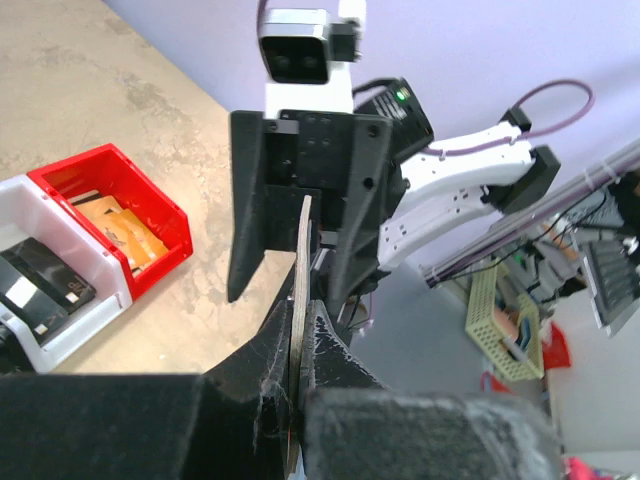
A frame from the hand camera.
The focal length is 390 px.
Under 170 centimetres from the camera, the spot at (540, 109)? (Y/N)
Y.
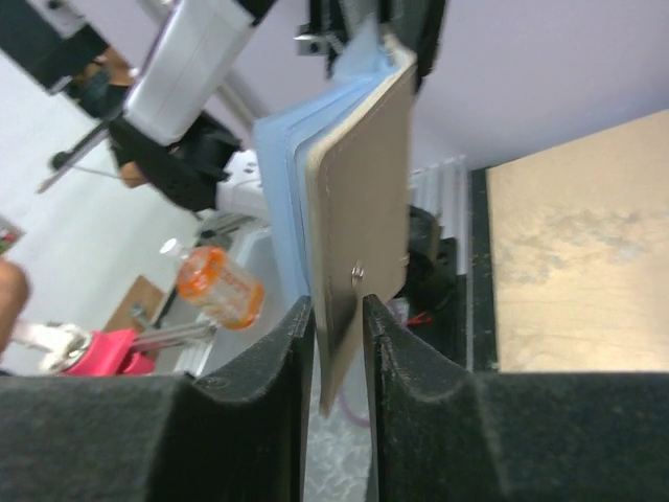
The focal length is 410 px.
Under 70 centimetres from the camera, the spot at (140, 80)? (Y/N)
Y.
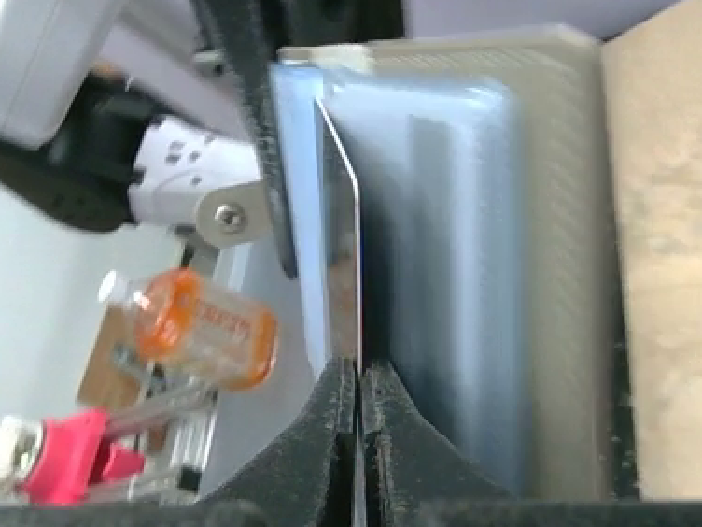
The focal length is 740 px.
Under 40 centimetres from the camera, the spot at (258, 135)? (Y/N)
Y.
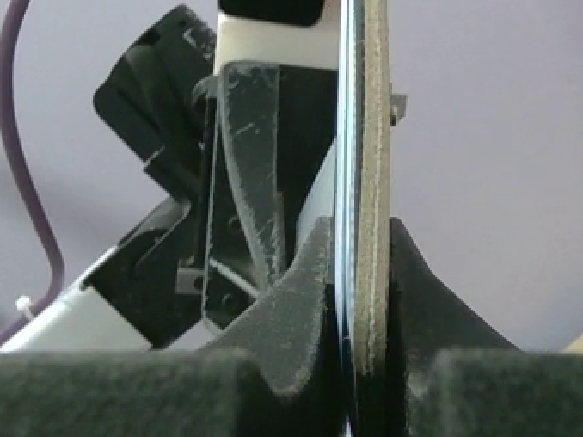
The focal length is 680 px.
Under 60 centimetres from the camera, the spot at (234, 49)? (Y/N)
Y.
